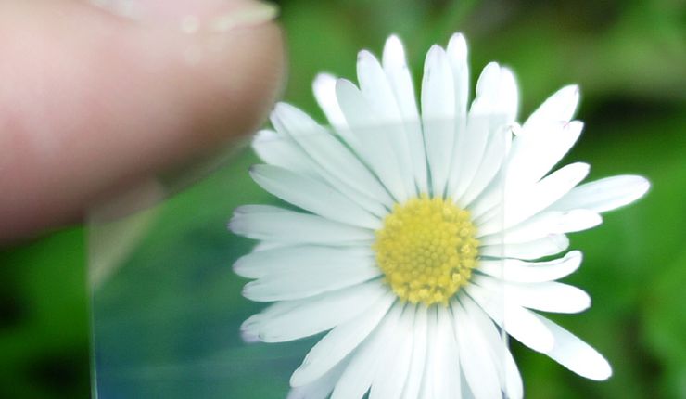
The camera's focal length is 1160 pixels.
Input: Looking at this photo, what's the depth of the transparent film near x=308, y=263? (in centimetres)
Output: 6.1 cm
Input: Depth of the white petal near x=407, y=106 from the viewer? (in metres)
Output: 0.063 m
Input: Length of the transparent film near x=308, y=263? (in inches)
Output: 0.9 in
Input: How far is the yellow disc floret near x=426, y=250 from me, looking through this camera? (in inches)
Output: 2.5 in
